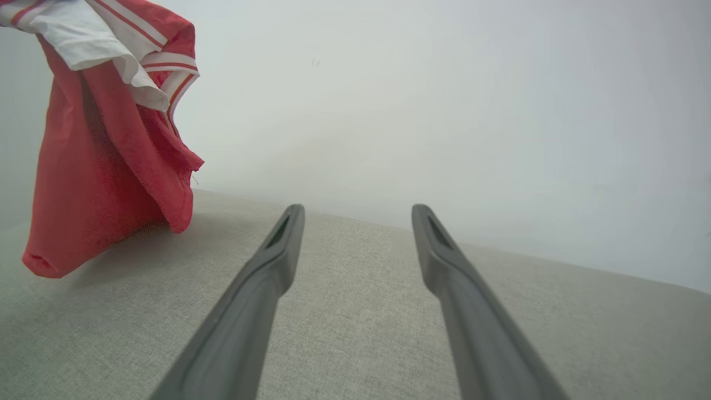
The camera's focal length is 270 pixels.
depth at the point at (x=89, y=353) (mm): 218
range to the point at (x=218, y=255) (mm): 344
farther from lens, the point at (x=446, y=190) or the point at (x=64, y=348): point at (x=446, y=190)
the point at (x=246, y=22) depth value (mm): 574
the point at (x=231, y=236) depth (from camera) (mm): 389
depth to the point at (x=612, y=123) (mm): 427
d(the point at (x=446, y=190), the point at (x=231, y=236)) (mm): 410
